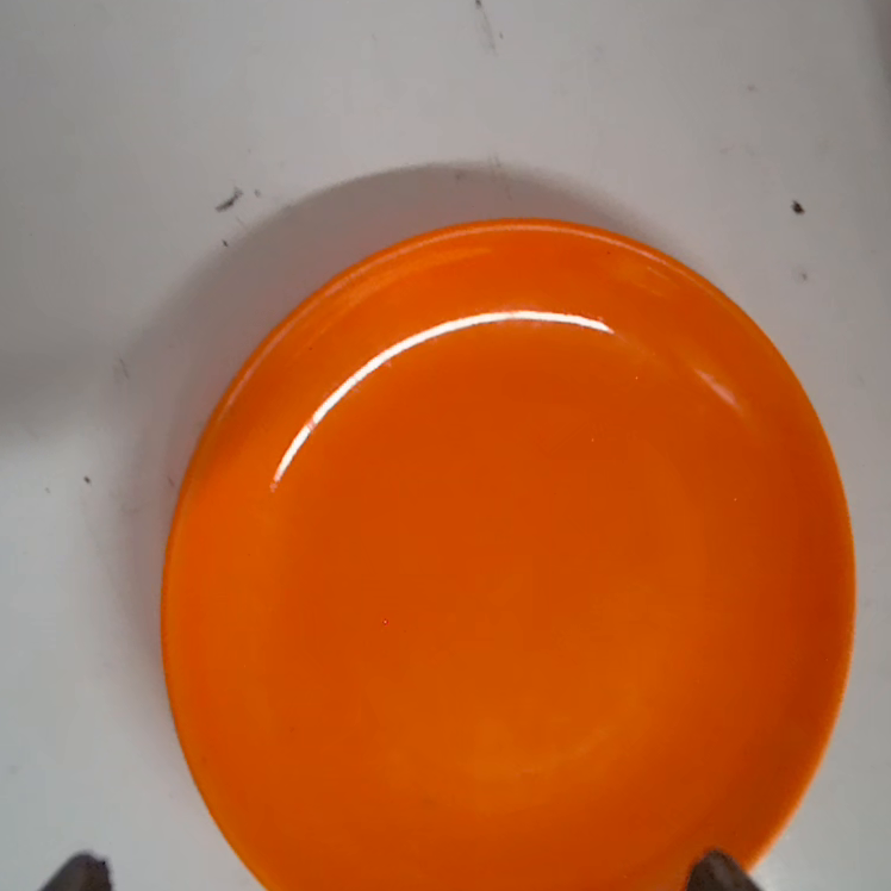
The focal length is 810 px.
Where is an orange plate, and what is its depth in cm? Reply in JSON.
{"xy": [506, 577], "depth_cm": 18.1}
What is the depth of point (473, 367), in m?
0.175
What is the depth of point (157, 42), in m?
0.174
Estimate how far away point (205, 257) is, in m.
0.176
